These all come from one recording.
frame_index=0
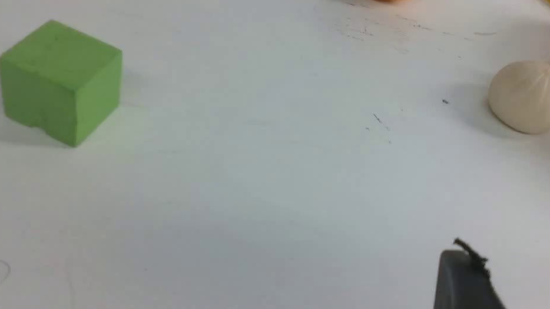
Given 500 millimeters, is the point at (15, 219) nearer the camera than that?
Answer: Yes.
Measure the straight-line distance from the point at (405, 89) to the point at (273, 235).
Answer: 157 millimeters or so.
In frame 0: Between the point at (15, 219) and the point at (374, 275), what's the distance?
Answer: Around 152 millimeters.
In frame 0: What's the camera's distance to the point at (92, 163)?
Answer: That's 247 millimeters.
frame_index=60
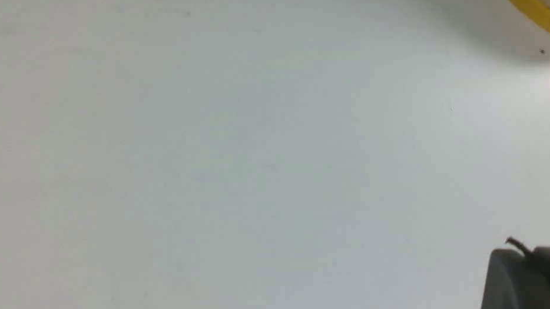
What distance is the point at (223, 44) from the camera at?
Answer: Somewhere near 259 millimeters.
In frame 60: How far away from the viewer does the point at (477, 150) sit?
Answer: Depth: 300 millimeters.
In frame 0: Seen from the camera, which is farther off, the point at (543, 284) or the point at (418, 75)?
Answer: That's the point at (418, 75).
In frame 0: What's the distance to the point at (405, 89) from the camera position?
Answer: About 348 millimeters.
